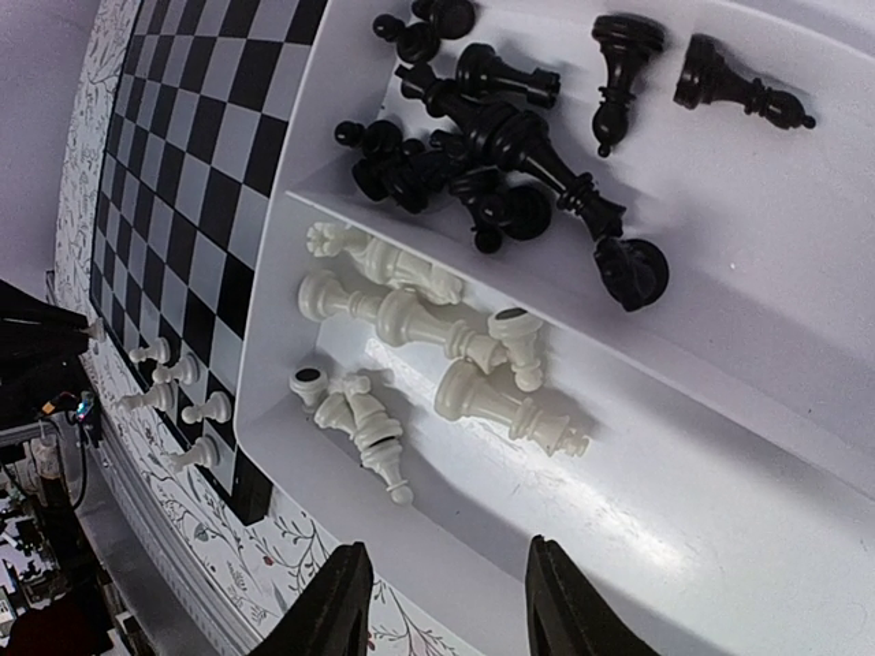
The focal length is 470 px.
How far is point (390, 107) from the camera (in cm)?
15.3
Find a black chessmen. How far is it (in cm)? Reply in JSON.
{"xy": [708, 81], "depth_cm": 8.6}
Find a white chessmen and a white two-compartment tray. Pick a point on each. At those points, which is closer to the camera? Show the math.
White chessmen: at (466, 395), depth ≈ 13.5 cm
White two-compartment tray: at (712, 511), depth ≈ 11.1 cm
Compare the depths: 11.1 < 13.5
Answer: white two-compartment tray
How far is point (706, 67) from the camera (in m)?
0.085
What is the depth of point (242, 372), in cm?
16.4
